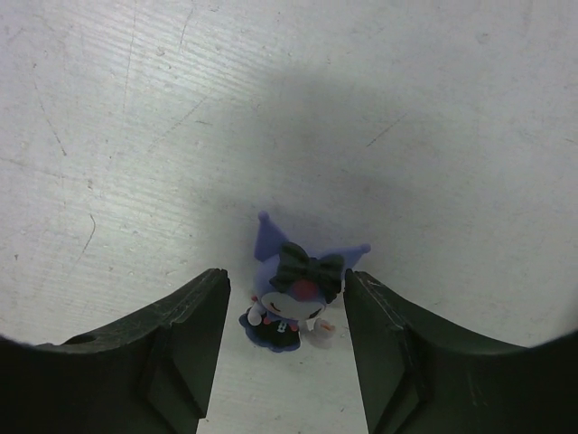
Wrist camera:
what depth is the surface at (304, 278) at about 14.6 centimeters
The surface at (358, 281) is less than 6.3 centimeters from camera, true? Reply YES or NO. NO
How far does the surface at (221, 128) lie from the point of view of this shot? about 16.0 centimeters
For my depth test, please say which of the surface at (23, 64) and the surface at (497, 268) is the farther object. the surface at (497, 268)
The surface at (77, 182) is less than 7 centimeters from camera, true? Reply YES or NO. NO
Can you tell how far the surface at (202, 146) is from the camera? about 16.2 centimeters
